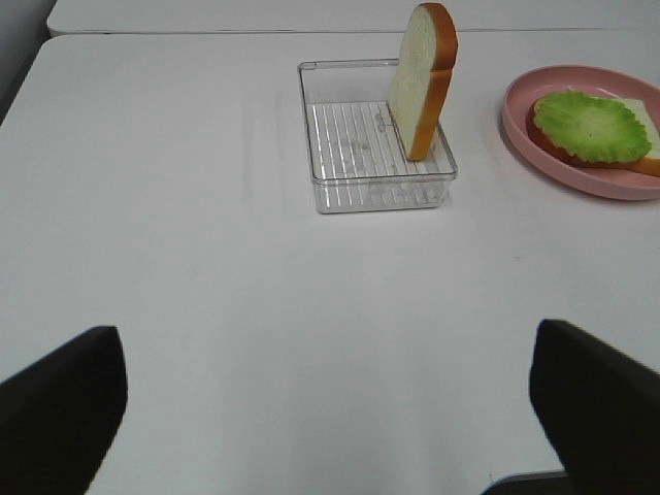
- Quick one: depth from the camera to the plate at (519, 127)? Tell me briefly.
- 0.56 m from the camera.
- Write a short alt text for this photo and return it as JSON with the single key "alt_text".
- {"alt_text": "A slice of bread standing in a wire rack on a white table, beside a pink plate holding a green leafy piece and bread, with dark gripper fingers at the bottom."}
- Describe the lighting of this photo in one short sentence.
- The scene is brightly and evenly lit.
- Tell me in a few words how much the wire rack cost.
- Can't tell from the photo.
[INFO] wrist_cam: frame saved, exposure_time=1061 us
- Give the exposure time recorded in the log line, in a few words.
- 1061 us
